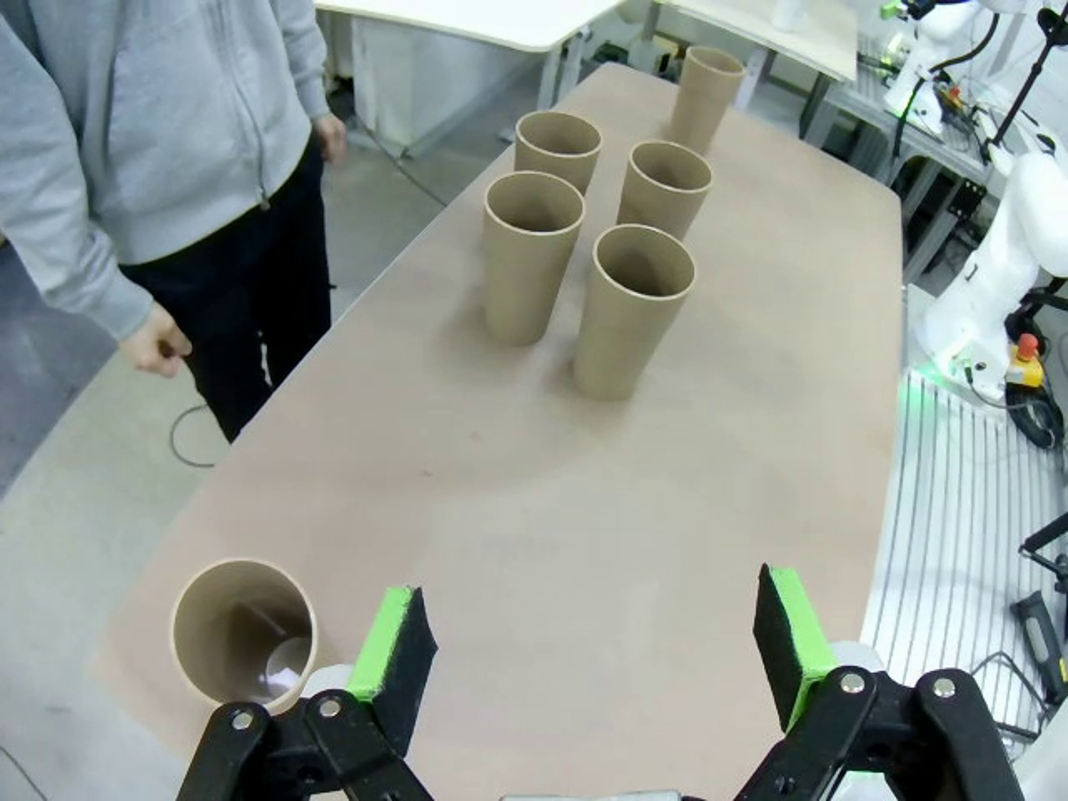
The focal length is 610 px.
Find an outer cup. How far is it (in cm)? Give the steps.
Pixel: (643, 274)
Opposite edges: (584, 305), (673, 321)
Span in pixels = √((673 − 584)² + (321 − 305)²) = 90 px
Real span ≈ 7.5 cm
Distance = focal length × real span ÷ span in pixels = 610 × 7.5 ÷ 90 = 50.8 cm
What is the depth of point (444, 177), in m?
2.175
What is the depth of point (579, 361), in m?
0.566
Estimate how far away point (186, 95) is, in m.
0.467
